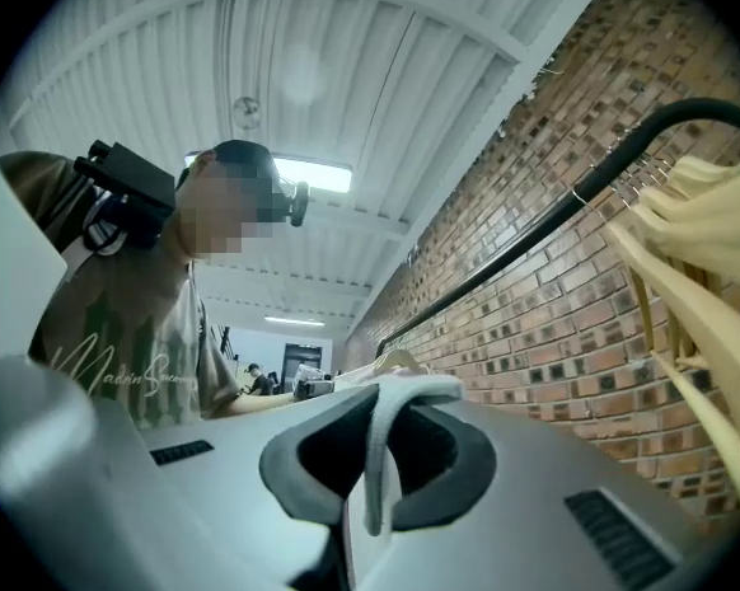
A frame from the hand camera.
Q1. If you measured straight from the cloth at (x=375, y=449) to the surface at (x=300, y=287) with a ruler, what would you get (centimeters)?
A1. Roughly 308.5 cm.

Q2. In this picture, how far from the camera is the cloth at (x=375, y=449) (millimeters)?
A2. Close to 82 mm.

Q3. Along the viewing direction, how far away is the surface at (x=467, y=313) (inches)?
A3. Roughly 34.0 in from the viewpoint.

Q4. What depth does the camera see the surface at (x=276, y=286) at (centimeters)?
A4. Maybe 295.4 cm.

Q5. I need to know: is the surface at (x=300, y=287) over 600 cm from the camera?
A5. No

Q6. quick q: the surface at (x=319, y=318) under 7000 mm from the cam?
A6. Yes

